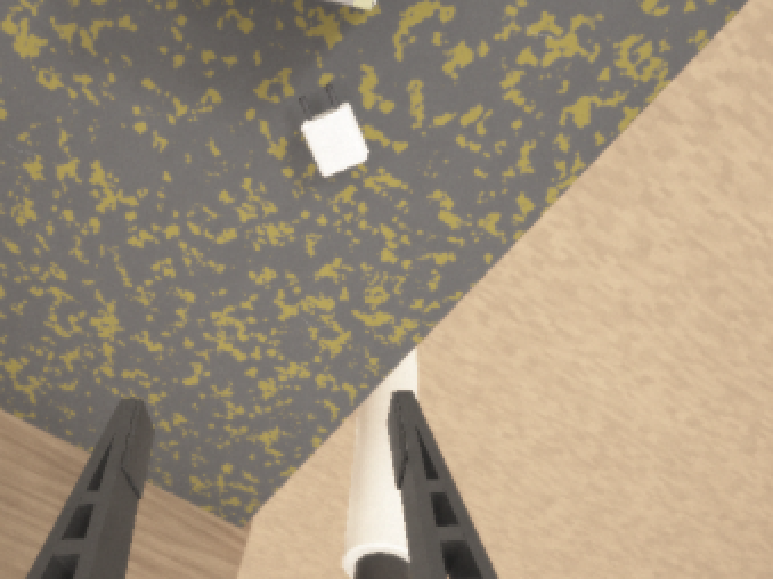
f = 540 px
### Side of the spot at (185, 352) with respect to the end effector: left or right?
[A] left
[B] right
A

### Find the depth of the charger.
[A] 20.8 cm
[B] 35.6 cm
B

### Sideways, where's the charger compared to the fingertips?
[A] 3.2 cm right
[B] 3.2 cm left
A

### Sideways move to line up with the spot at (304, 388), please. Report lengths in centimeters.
0.8 cm right.

